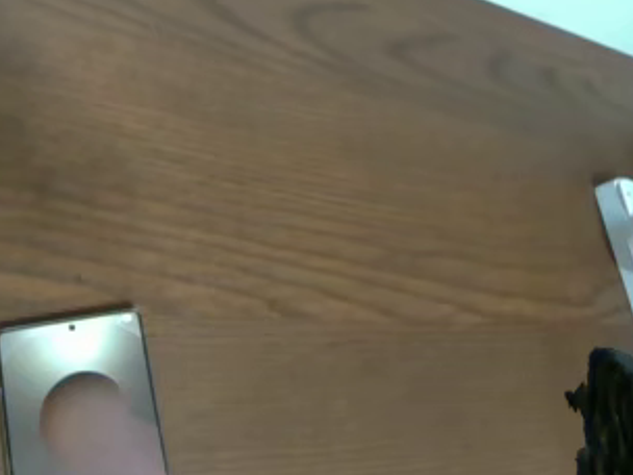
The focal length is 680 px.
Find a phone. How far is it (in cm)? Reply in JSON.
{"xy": [84, 451], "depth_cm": 34.1}
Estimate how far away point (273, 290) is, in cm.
44.8
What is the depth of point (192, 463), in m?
0.374
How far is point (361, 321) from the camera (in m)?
0.477
